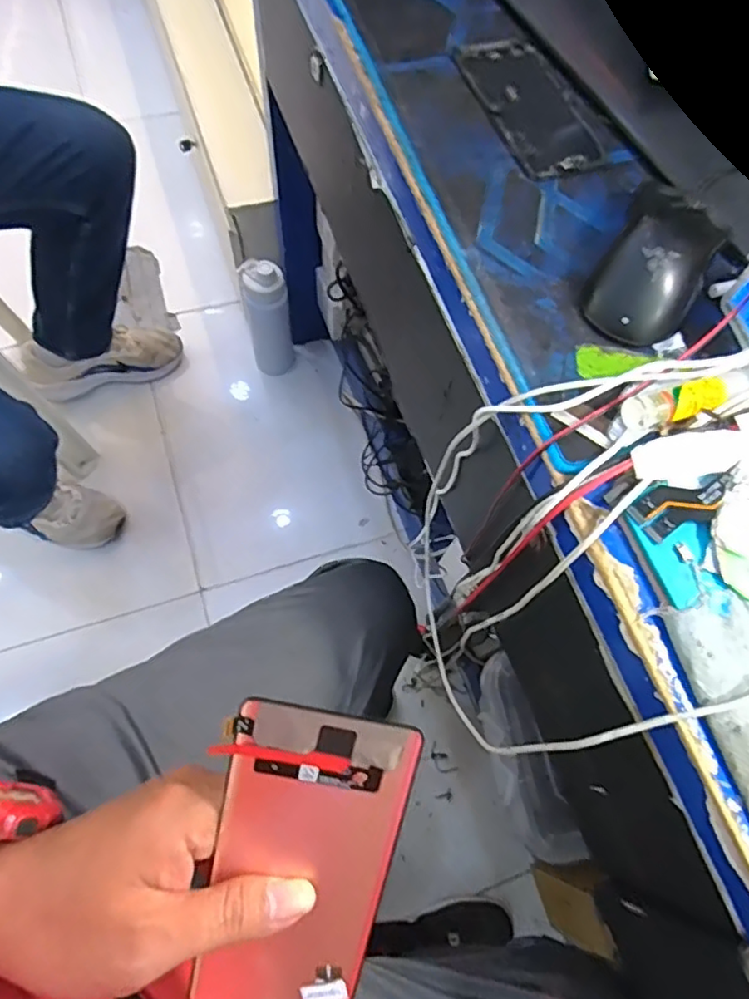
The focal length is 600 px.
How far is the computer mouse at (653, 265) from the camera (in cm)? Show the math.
Opposite edges: (690, 203), (612, 342)
Real size: about 10.1 cm
Size in pixels = sqrt((690 - 612)^2 + (342 - 203)^2) = 159 px
Depth = focal length * real size / size in pixels = 600 * 10.1 / 159 = 38.1 cm
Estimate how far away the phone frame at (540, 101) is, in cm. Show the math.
Opposite edges: (488, 42), (572, 174)
Real size: about 11.4 cm
Size in pixels = sqrt((572 - 488)^2 + (174 - 42)^2) = 156 px
Depth = focal length * real size / size in pixels = 600 * 11.4 / 156 = 43.8 cm
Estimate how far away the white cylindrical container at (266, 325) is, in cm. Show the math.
Opposite edges: (258, 260), (279, 376)
Real size: about 22.5 cm
Size in pixels = sqrt((279 - 258)^2 + (376 - 260)^2) = 118 px
Depth = focal length * real size / size in pixels = 600 * 22.5 / 118 = 114.4 cm
